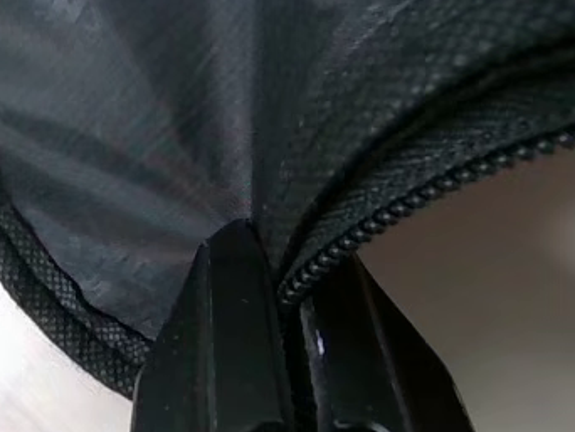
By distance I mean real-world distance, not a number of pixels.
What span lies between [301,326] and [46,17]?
0.074 metres

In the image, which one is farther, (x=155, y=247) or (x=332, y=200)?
(x=155, y=247)

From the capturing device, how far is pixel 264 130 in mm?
97

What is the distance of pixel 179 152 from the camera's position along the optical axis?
10.2 centimetres

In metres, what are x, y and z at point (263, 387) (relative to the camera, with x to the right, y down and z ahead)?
(-0.002, 0.016, 0.063)

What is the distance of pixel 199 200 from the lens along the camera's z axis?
101 millimetres

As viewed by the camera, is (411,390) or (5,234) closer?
(411,390)

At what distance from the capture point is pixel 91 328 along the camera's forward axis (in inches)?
4.07

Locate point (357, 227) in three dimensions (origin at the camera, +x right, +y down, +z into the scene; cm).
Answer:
(0.7, 0.1, 6.9)

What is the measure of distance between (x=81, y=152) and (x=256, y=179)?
0.031m

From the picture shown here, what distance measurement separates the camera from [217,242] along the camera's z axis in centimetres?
7.9

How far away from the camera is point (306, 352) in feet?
0.230

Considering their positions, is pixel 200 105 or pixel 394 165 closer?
pixel 394 165

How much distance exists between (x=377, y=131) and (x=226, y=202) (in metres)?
0.036

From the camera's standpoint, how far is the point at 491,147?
0.064 m

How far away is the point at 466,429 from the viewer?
0.212ft

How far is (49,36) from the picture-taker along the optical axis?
0.109 metres

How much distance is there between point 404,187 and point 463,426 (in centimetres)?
2.3

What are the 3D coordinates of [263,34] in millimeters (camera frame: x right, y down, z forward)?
(-4, -28, 100)

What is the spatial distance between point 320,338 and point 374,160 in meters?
0.019

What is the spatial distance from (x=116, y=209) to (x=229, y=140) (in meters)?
0.022
